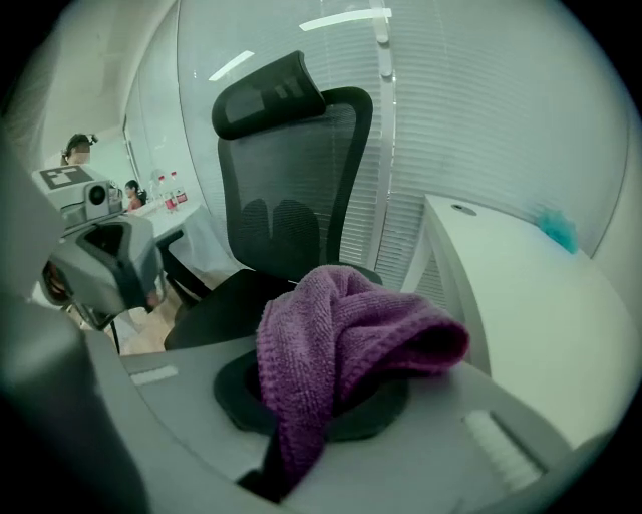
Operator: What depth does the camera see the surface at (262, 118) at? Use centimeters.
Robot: 30.3 cm
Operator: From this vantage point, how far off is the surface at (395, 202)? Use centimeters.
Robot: 45.3 cm
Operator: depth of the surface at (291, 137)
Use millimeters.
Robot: 328 mm
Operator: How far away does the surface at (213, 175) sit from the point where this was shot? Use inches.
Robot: 28.5 in
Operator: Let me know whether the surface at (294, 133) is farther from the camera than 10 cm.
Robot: Yes
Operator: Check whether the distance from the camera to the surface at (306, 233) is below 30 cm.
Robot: No
